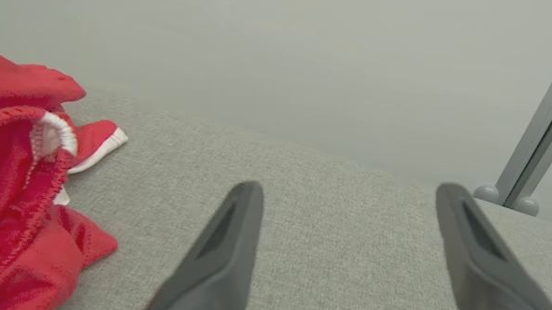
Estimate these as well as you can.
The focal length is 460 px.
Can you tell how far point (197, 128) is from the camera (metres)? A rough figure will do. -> about 0.43 metres
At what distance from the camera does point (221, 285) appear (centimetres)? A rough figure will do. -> about 8 centimetres
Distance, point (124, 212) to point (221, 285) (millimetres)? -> about 235 millimetres
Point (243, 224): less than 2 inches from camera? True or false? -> false
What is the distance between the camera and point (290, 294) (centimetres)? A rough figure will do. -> about 26 centimetres
